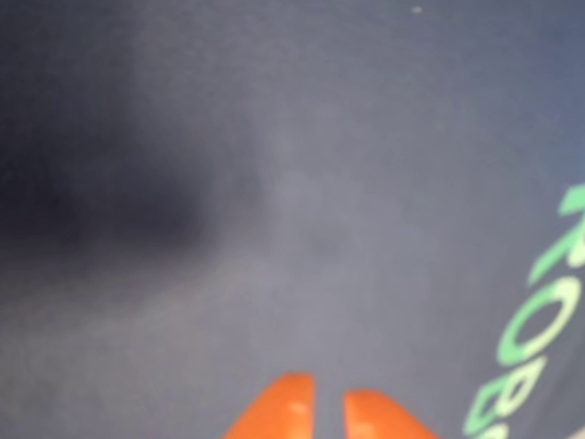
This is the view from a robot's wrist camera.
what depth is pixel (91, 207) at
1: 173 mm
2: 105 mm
2
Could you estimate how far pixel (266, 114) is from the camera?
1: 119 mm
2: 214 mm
1
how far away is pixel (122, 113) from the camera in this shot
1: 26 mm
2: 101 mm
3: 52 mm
2
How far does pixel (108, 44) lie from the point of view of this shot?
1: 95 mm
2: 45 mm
1
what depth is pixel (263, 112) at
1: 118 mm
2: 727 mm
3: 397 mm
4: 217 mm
1
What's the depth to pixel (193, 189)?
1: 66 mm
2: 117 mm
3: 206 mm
2
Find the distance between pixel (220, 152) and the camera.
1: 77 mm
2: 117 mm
2
